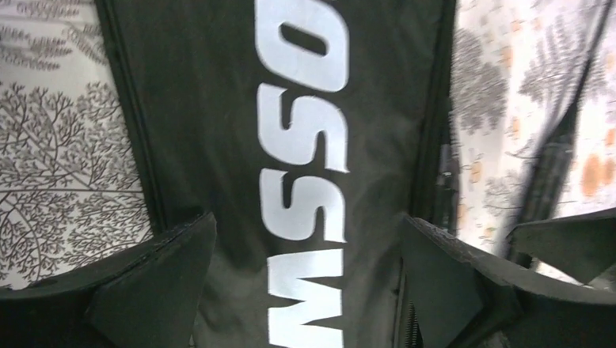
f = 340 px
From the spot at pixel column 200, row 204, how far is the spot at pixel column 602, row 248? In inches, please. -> About 9 in.
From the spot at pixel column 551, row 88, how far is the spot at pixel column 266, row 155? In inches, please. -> About 11 in.
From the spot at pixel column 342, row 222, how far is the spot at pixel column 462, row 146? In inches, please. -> About 5 in.
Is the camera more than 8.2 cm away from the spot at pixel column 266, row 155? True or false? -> True.
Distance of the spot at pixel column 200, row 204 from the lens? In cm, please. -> About 16 cm.
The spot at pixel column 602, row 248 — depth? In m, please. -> About 0.18 m.
